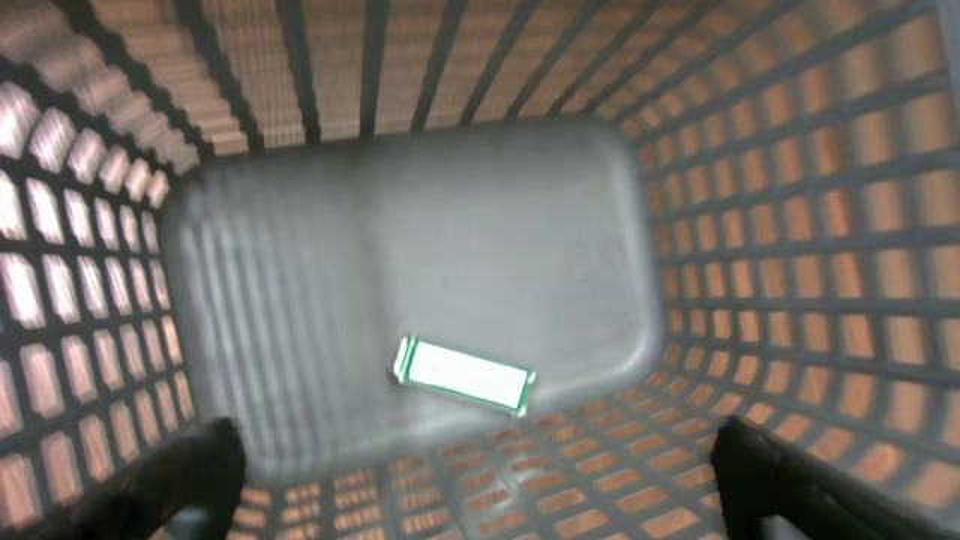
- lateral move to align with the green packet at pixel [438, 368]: left 3.1 centimeters
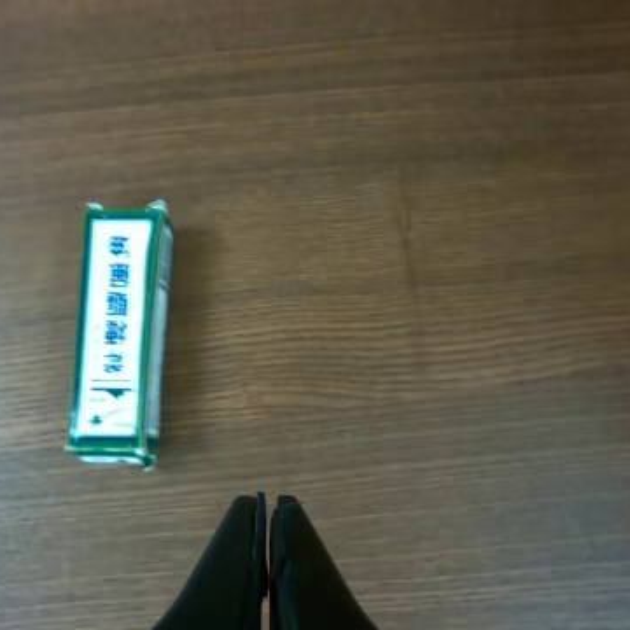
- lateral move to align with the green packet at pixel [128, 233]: left 5.4 centimeters
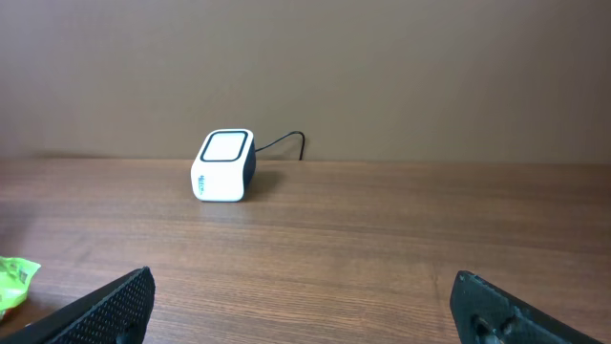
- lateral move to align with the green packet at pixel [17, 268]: left 29.6 centimeters
